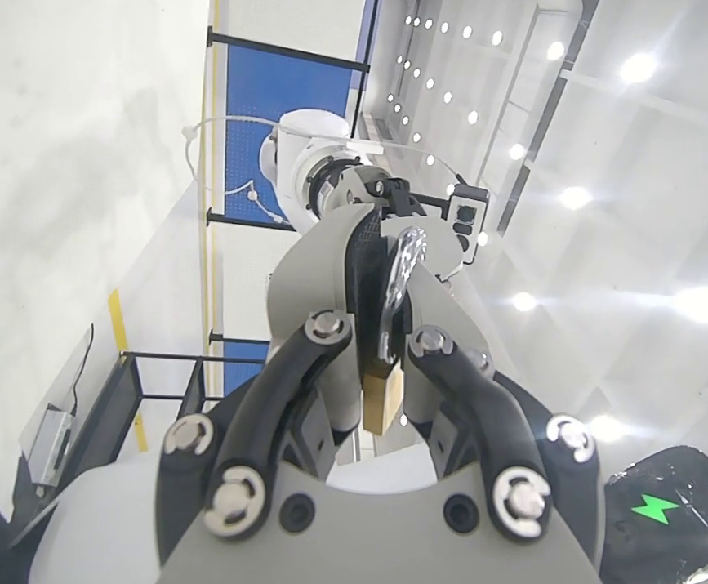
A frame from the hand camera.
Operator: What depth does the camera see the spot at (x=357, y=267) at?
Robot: about 12.2 cm
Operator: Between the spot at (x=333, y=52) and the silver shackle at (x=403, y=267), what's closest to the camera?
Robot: the silver shackle at (x=403, y=267)
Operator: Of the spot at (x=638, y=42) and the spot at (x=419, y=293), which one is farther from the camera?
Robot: the spot at (x=638, y=42)
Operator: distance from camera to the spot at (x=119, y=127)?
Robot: about 34.8 cm
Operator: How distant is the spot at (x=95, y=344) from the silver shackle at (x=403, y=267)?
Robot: about 198.3 cm
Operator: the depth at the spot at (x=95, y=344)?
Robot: about 174.9 cm
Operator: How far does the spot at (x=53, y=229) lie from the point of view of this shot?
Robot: about 28.4 cm
